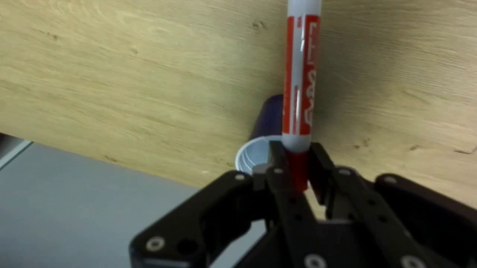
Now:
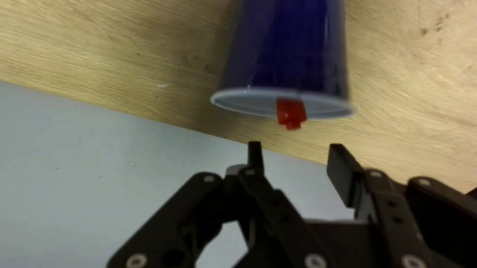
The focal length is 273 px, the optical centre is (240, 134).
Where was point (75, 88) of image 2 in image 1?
[160, 172]
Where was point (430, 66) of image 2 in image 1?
[372, 165]
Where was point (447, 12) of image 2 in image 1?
[367, 137]
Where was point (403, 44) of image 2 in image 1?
[346, 153]
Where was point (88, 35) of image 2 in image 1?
[167, 149]
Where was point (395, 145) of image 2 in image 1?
hidden
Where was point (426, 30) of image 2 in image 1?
[358, 146]
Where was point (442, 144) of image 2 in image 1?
hidden
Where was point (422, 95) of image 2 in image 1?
hidden
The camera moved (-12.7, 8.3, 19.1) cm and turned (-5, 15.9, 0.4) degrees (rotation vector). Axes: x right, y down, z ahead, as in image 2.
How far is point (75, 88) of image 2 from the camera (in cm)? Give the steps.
Match in image 1: (160, 172)
Lens distortion: small
Corrected for the turn = (160, 172) rotated by (5, -15.9, -0.4) degrees = (69, 152)
Parallax in y = 152 − 88 = 64 px
Pixels from centre = 152 − 134 = 18 px
Depth = (focal length × move down − pixels from centre × move ahead) ÷ parallax = (273 × 8.3 − 18 × 19.1) ÷ 64 = (2265.9 − 343.8) ÷ 64 = 1922.1 ÷ 64 = 30.0 cm
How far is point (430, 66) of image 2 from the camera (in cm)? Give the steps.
Match in image 1: (372, 165)
Lens distortion: small
Corrected for the turn = (372, 165) rotated by (5, -15.9, -0.4) degrees = (287, 139)
Parallax in x = 287 − 430 = -143 px
Pixels from centre = 287 − 240 = 47 px
Depth = (focal length × move right − pixels from centre × move ahead) ÷ parallax = (273 × (-12.7) − 47 × 19.1) ÷ (-143) = (-3467.1 − 897.7) ÷ (-143) = -4364.8 ÷ (-143) = 30.5 cm
